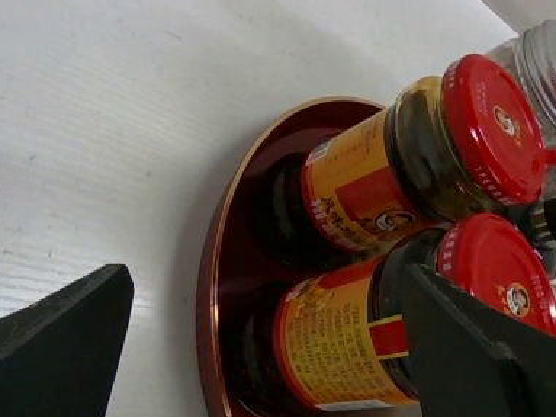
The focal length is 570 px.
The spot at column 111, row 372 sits 0.13 metres from the camera.
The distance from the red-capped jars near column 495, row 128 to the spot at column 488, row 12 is 0.51 metres.
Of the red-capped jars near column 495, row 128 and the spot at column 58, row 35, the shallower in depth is the red-capped jars near column 495, row 128.
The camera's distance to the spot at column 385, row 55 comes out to 0.46 metres.
